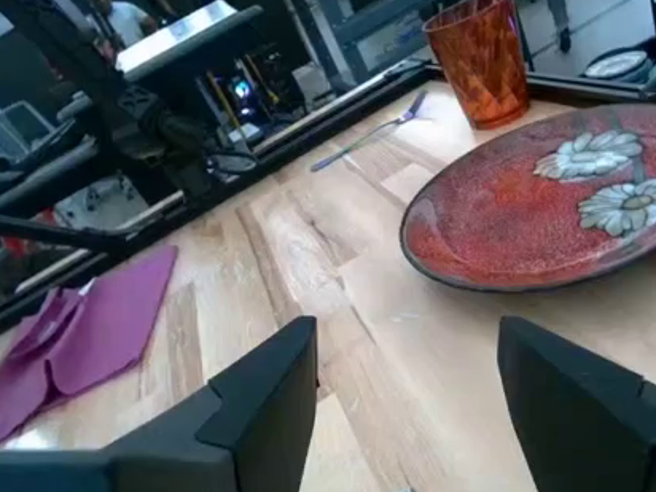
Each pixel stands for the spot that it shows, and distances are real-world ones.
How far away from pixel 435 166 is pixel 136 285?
37.5 centimetres

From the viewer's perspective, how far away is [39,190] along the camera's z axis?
1058mm

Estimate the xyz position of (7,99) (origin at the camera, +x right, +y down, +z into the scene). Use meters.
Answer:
(-2.015, -0.924, 3.395)

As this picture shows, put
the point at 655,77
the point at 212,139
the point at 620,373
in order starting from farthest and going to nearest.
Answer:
the point at 212,139
the point at 655,77
the point at 620,373

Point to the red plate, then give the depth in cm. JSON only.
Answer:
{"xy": [577, 196], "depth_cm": 34.7}

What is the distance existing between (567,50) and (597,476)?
149.16 inches

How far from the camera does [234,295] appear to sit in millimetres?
494

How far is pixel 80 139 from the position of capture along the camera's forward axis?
1149mm

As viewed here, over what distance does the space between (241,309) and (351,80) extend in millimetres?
3064

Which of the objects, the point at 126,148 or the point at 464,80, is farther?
the point at 126,148

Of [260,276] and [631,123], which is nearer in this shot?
[631,123]

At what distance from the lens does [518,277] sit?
0.30 metres

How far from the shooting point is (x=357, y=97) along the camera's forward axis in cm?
81.2

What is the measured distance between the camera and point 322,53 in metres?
3.35

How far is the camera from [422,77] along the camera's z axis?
2.597ft

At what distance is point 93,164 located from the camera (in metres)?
1.09

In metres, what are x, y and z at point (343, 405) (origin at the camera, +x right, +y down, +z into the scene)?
(0.010, 0.096, 0.310)
